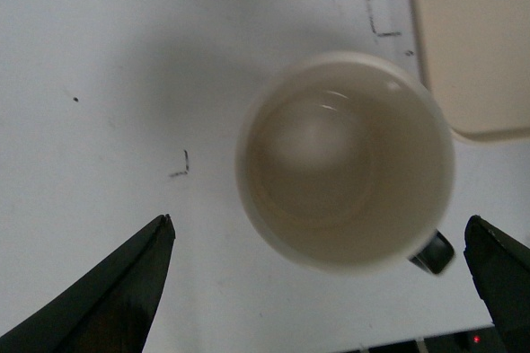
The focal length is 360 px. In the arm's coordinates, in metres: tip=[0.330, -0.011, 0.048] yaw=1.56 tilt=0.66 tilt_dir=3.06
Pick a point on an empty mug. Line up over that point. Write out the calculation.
Empty mug: pixel (344, 159)
Where the gripper would land: (277, 203)
Error right in the picture: about 0.044 m
Error up in the picture: about 0.029 m
Picture right, in the arm's axes = (cos(yaw), sin(yaw)) = (cos(1.56), sin(1.56)) = (0.011, 1.000)
Picture up, in the arm's axes = (-sin(yaw), cos(yaw)) = (-1.000, 0.011)
Move = error right * picture right + error up * picture up = 0.044 * (0.011, 1.000) + 0.029 * (-1.000, 0.011) = (-0.029, 0.044) m
New position = tip + move = (0.330, -0.011) + (-0.029, 0.044) = (0.301, 0.033) m
Length of the move = sqrt((-0.029)^2 + 0.044^2) = 0.053 m
Lined up to begin with (within 0.02 m)? 0.053 >= 0.02, so no
